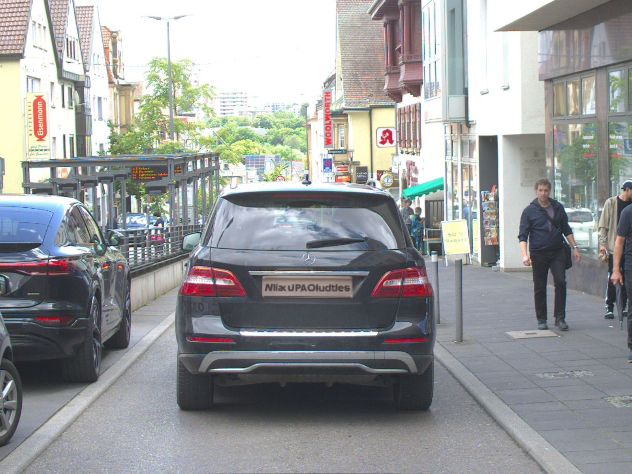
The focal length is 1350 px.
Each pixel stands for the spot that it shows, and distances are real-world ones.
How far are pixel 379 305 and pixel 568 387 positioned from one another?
257cm

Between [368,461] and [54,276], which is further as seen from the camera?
[54,276]

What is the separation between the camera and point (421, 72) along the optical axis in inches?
1760

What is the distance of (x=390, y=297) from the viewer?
935 centimetres

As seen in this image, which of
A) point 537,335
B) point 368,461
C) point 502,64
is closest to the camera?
point 368,461

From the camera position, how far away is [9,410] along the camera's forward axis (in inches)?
331

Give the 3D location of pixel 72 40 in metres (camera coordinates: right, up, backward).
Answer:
(-12.97, 10.42, -72.03)

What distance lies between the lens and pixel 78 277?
427 inches

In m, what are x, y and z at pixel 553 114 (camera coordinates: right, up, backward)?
(4.61, 2.36, -26.31)

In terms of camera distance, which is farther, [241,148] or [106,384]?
[241,148]

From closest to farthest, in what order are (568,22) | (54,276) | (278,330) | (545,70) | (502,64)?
(278,330)
(54,276)
(568,22)
(545,70)
(502,64)

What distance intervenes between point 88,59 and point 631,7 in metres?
61.9

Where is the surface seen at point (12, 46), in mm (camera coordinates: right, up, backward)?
(-13669, 8500, -60727)

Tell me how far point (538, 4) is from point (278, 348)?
40.8ft

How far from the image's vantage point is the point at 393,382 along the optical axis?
10.1m

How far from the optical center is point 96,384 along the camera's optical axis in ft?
37.6

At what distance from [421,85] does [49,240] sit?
1360 inches

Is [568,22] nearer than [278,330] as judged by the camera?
No

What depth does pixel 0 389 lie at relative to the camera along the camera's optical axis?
8123 mm

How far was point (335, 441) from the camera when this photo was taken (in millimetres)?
8962

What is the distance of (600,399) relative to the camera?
33.9 ft

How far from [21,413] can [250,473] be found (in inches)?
66.2

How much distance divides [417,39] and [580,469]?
124ft
